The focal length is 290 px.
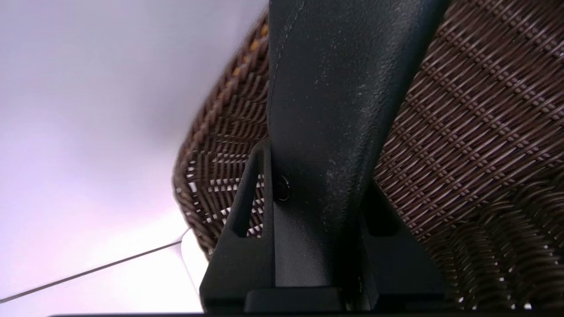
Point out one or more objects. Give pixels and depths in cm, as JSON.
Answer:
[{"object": "long black pouch", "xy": [326, 110], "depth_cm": 7.8}]

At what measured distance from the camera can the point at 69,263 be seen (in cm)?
33.0

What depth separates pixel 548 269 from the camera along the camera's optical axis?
0.117 meters

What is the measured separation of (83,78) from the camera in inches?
7.01

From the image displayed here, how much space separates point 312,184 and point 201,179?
6.35 inches

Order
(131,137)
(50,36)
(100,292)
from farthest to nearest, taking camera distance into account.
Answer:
(100,292), (131,137), (50,36)

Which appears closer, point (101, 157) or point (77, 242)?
point (101, 157)

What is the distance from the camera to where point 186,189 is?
0.741ft

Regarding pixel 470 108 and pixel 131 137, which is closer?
pixel 470 108

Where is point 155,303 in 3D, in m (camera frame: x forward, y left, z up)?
(0.376, 0.168, -0.191)

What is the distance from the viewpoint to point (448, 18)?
18.2cm

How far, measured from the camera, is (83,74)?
17.7 cm

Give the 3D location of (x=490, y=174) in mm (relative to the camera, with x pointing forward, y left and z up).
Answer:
(176, -130, -9)

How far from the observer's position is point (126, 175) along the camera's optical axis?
0.257 meters

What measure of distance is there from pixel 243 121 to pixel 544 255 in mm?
187

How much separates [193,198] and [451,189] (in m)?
0.188

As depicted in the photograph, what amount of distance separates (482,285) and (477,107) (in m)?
0.106

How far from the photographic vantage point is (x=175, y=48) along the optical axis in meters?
0.187
